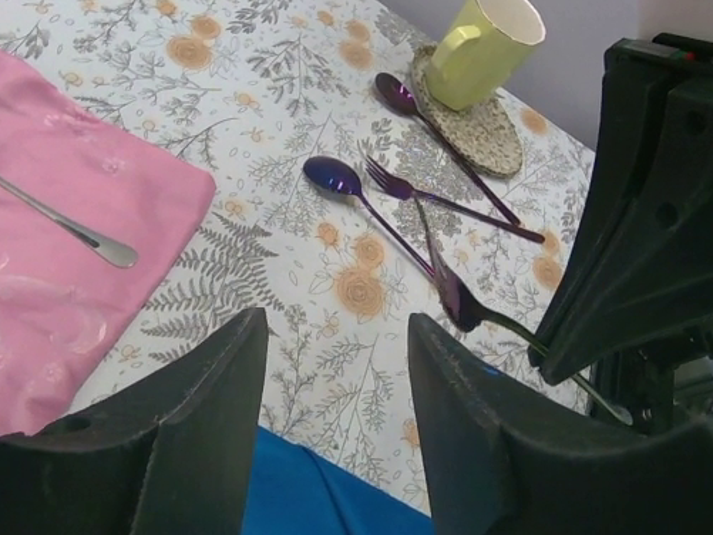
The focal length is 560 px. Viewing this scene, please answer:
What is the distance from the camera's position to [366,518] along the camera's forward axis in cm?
35.4

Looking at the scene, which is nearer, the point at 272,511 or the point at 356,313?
the point at 272,511

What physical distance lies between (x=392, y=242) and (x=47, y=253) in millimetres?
271

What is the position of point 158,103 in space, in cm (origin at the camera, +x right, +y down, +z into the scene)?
(-16.3, -13.6, 45.2)

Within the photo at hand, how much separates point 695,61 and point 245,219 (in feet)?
1.069

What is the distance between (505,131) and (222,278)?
38.5 centimetres

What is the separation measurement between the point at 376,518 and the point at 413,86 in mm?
432

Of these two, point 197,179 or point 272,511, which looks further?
point 197,179

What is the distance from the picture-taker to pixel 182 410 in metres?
0.079

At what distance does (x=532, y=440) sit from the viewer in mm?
63

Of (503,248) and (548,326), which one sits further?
(503,248)

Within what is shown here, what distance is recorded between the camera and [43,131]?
1.269 feet

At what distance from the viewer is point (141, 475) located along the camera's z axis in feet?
0.184

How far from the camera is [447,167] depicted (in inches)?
22.52

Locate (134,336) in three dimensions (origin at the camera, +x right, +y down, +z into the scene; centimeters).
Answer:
(-14.6, 4.5, 36.2)

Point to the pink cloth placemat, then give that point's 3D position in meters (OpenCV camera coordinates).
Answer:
(24, 236), at (-0.216, -0.020, 0.354)

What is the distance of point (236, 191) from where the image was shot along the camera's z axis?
44.8 centimetres

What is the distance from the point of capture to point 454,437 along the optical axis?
0.084 m
